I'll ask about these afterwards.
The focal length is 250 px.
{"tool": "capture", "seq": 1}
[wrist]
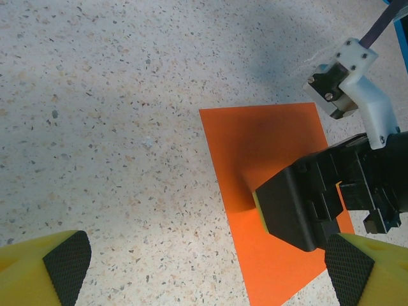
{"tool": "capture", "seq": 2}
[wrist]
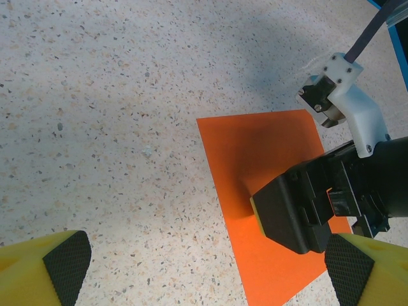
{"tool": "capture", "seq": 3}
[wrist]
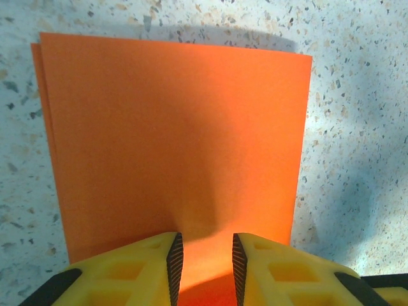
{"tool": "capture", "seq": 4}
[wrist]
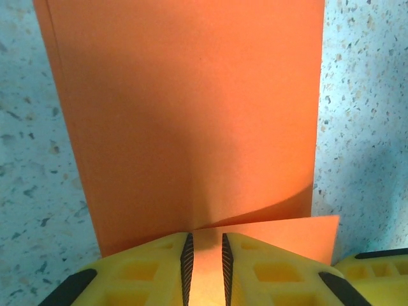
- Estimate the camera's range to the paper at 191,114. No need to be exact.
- 84 mm
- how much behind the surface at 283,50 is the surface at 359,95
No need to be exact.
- 29 mm
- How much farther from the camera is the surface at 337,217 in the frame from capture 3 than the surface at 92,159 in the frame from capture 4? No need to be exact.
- 78 mm
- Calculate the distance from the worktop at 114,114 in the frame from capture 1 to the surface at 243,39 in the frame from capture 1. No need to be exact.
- 180 mm
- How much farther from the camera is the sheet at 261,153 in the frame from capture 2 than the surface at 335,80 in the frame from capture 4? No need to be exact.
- 155 mm
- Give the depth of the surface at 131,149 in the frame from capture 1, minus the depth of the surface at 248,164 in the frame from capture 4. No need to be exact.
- 82 mm
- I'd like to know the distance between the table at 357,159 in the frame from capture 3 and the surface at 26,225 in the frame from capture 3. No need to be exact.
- 165 mm
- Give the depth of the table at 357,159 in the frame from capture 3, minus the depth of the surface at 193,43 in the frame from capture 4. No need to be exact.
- 71 mm
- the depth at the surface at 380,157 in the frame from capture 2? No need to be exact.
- 168 mm
